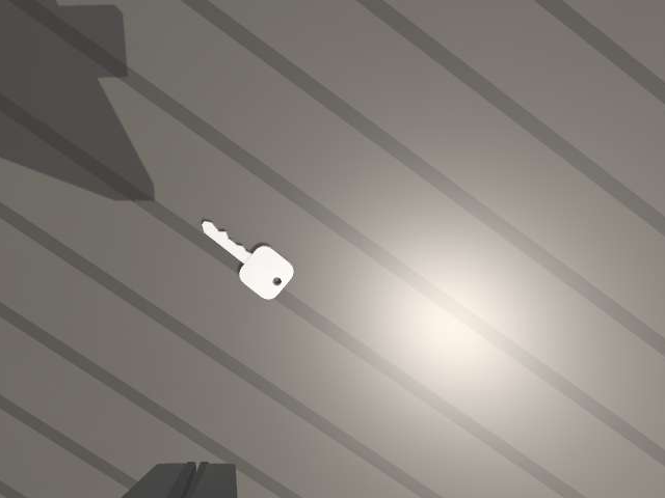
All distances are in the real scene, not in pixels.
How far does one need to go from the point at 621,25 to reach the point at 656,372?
0.16 metres

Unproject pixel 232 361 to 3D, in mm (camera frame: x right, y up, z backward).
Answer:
(-48, -54, -211)

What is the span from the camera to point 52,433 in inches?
8.42

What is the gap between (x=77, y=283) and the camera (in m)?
0.20

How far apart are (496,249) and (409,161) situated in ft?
0.18

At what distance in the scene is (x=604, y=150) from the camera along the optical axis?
0.20 m

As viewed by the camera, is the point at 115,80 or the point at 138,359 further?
the point at 138,359

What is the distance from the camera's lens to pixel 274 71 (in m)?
0.19

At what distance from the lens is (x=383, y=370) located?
0.21 m

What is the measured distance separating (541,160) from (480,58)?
51 millimetres

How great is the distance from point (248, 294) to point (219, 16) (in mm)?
122

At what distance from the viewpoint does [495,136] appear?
7.79 inches

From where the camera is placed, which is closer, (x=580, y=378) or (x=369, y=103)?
(x=369, y=103)

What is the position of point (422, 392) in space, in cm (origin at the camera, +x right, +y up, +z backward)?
(4.3, -6.9, -21.7)

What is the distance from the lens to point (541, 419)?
22.1cm

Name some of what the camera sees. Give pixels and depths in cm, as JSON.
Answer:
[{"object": "key", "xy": [256, 264], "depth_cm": 20.0}]

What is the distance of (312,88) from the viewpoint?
0.628 ft
